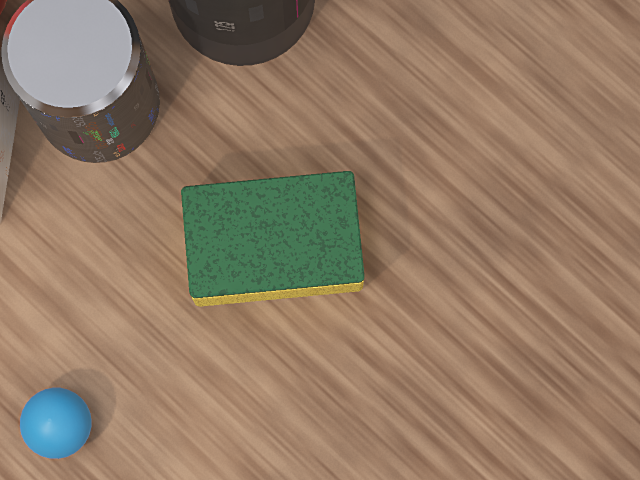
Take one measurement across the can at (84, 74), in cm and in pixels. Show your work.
Physical size ≈ 7.1 cm
Opposite edges: (20, 98), (145, 53)
Size in pixels = √((145 − 20)² + (98 − 53)²) = 133 px
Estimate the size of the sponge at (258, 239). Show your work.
Physical size ≈ 9.8 cm
Opposite edges: (186, 246), (359, 230)
Size in pixels = √((359 − 186)² + (246 − 230)²) = 174 px
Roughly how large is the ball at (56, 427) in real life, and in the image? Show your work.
Physical size ≈ 3.9 cm
Opposite edges: (56, 388), (56, 458)
Size in pixels = 458 − 388 = 70 px
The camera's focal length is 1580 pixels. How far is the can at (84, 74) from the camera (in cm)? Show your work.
Distance = focal length × physical size / size in pixels = 1580 × 7.1 / 133 = 84.3 cm
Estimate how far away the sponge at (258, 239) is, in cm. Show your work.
Distance = focal length × physical size / size in pixels = 1580 × 9.8 / 174 = 89.0 cm
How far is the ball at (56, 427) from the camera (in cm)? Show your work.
Distance = focal length × physical size / size in pixels = 1580 × 3.9 / 70 = 88.0 cm
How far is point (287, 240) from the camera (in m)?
0.891
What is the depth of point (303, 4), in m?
0.905
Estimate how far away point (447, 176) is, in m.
0.937
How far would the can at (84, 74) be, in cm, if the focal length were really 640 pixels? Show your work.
Distance = focal length × physical size / size in pixels = 640 × 7.1 / 133 = 34.2 cm
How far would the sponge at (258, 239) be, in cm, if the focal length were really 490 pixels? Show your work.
Distance = focal length × physical size / size in pixels = 490 × 9.8 / 174 = 27.6 cm
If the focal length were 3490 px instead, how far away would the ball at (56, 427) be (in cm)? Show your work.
Distance = focal length × physical size / size in pixels = 3490 × 3.9 / 70 = 194.4 cm
